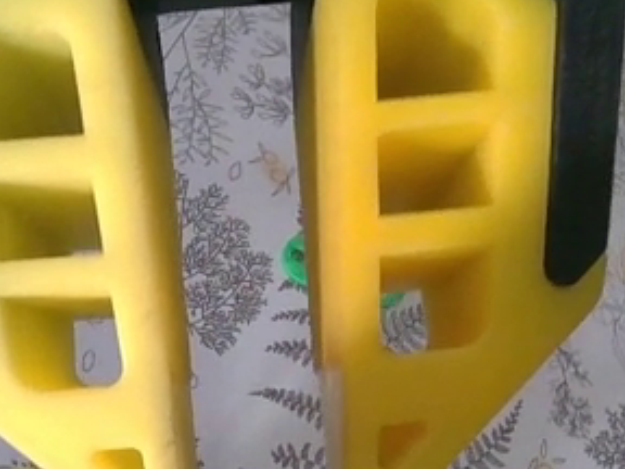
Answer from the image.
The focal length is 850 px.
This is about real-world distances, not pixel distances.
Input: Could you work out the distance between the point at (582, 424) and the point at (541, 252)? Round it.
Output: roughly 10 in
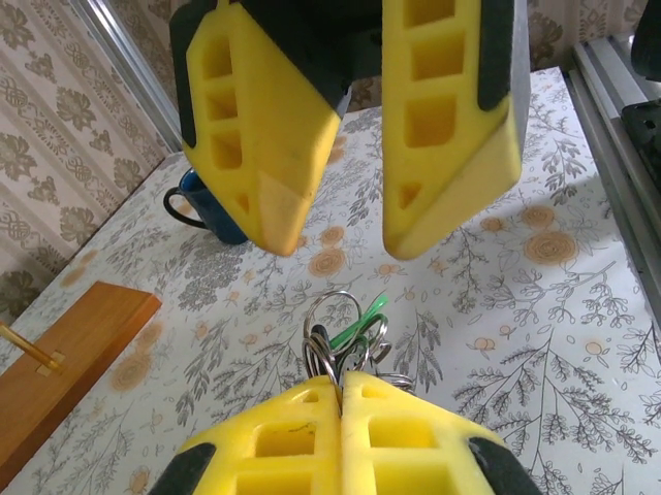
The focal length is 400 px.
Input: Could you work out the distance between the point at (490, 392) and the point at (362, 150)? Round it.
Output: roughly 15 in
